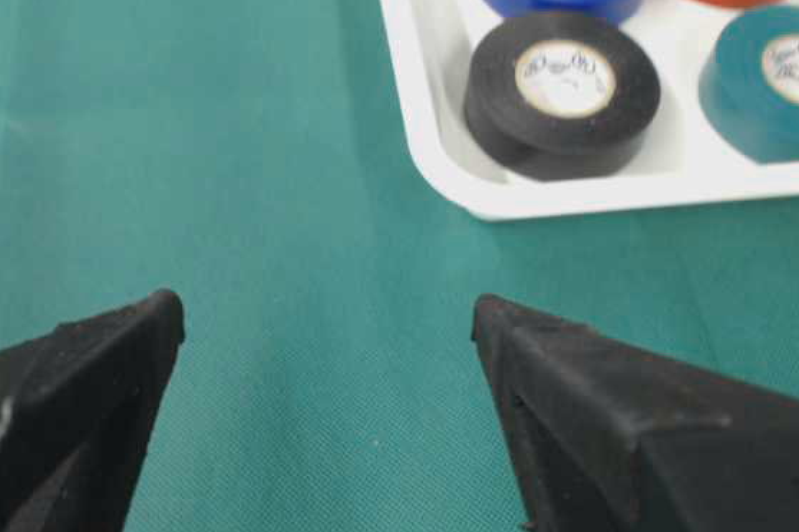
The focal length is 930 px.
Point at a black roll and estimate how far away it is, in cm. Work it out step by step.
Location: (561, 91)
Edges: (466, 96), (659, 96)
Span in pixels = 659 − 466 = 193 px
Physical span ≈ 6.9 cm
Depth = focal length × physical span / span in pixels = 930 × 6.9 / 193 = 33.2 cm
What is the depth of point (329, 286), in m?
0.319
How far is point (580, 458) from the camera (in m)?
0.110
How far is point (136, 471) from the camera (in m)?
0.135
